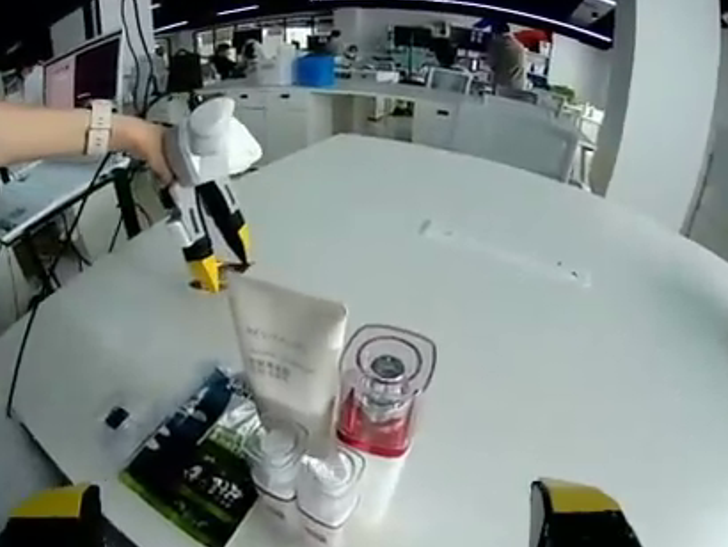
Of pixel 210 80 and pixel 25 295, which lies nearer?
pixel 25 295

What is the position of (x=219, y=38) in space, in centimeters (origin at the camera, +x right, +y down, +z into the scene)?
(-196.3, -358.0, 446.9)

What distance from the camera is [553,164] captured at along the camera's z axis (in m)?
1.05

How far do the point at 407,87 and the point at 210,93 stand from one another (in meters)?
1.63

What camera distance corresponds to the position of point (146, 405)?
29.2cm

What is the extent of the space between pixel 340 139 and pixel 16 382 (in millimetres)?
1062

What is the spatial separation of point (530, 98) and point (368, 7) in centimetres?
296.0

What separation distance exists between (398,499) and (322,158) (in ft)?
2.77

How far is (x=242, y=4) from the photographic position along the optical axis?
4356 mm

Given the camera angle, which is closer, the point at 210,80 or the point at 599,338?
the point at 599,338

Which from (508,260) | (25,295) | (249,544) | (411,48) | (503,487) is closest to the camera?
(249,544)

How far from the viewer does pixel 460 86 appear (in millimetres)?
3090

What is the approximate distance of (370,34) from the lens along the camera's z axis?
184.78 inches

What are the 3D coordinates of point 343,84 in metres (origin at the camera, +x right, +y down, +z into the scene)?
(-0.120, -1.524, 2.740)

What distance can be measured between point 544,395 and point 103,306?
1.773 feet

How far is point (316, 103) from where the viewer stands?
258.6cm

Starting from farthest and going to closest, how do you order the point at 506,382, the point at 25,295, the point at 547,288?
the point at 25,295 → the point at 547,288 → the point at 506,382

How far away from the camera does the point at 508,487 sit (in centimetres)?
25.4

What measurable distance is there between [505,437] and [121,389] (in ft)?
1.22

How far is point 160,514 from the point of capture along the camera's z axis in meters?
0.21

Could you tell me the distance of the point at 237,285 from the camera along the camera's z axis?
6.21 inches

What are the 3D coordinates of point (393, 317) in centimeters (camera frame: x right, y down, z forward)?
(3.4, 4.9, 42.6)

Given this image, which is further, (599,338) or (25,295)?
(25,295)
